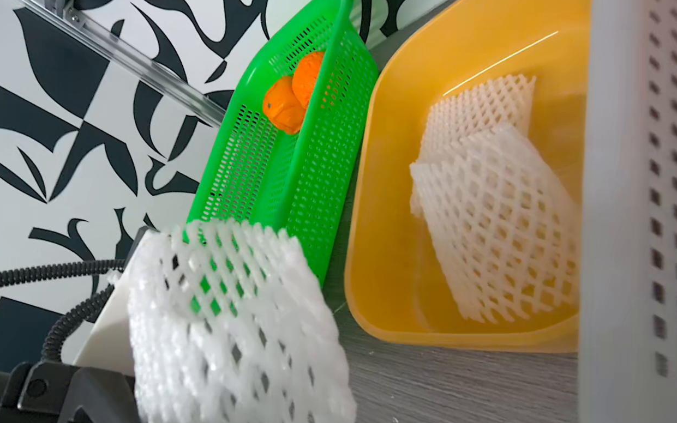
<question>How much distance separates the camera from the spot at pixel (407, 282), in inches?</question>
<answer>Somewhere near 11.8 in.</answer>
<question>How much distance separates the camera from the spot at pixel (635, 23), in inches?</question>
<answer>Somewhere near 6.3 in.</answer>
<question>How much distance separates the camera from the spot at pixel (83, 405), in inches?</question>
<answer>Somewhere near 5.3 in.</answer>
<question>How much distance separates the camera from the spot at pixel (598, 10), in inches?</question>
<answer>Somewhere near 6.7 in.</answer>
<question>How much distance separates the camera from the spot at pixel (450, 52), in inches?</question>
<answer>Somewhere near 13.2 in.</answer>
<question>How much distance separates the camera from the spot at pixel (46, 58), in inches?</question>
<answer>Somewhere near 24.1 in.</answer>
